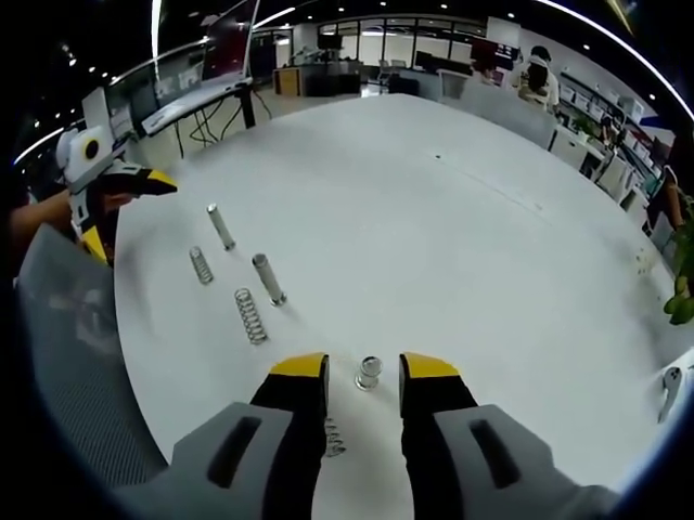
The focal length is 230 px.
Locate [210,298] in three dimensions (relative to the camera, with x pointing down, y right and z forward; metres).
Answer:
(0.043, -0.145, 0.195)

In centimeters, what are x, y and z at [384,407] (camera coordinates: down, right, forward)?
(11.1, 2.1, 14.1)

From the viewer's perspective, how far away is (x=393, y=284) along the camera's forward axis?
213 mm

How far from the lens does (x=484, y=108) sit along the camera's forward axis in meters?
0.752

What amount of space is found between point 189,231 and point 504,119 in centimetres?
113.1

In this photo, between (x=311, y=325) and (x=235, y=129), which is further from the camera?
(x=235, y=129)

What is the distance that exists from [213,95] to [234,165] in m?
0.182

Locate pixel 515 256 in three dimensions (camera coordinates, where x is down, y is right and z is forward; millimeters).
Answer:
(1, 201, 240)

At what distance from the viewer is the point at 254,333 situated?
0.564ft

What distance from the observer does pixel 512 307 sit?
0.637 ft

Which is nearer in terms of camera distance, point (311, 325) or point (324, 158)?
point (311, 325)

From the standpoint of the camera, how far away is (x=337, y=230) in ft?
0.850

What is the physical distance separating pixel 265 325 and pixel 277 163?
30.2 cm

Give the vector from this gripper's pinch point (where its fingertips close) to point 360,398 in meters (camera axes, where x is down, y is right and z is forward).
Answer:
(0.043, 0.000, 0.020)

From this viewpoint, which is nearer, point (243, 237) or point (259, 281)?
point (259, 281)

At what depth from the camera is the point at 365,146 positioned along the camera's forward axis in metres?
0.417

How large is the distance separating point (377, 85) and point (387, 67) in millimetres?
532

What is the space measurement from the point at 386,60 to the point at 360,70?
73.2cm

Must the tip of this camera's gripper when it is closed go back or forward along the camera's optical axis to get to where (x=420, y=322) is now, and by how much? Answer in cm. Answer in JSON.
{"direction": "forward", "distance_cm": 6.2}

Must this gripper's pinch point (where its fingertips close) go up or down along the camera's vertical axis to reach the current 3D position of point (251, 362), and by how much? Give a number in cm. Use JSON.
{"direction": "down", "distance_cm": 2.5}

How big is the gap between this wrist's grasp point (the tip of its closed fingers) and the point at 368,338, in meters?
0.053

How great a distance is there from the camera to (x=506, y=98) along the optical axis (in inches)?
26.07

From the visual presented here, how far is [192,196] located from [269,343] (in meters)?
0.307

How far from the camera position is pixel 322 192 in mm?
308

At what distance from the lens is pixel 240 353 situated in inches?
6.41

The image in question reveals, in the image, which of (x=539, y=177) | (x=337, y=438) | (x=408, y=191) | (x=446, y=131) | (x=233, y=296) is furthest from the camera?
(x=446, y=131)

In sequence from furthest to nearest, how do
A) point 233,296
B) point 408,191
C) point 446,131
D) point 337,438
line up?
point 446,131 > point 408,191 > point 233,296 > point 337,438
